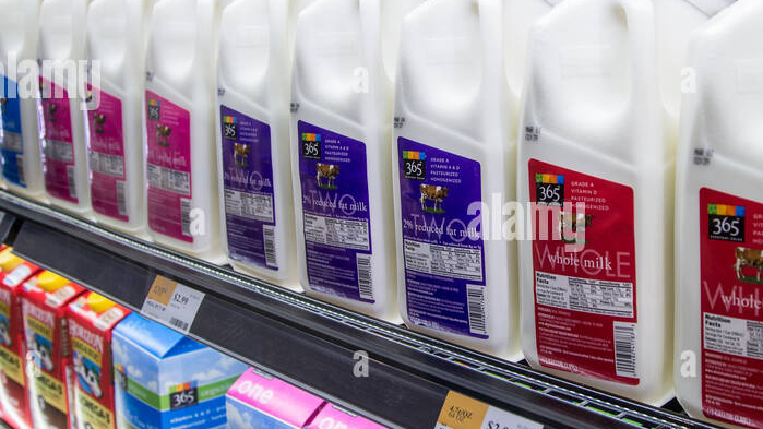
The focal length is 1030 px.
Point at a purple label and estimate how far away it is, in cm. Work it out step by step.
Location: (442, 239)
Edges: (430, 147), (454, 332)
Span in pixels = √((454 - 430)² + (332 - 147)²) = 187 px
Physical span ≈ 11.4 cm
Depth = focal length × physical span / span in pixels = 1030 × 11.4 / 187 = 62.8 cm
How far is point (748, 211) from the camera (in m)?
0.51
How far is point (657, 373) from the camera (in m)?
0.57
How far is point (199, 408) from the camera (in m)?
0.91
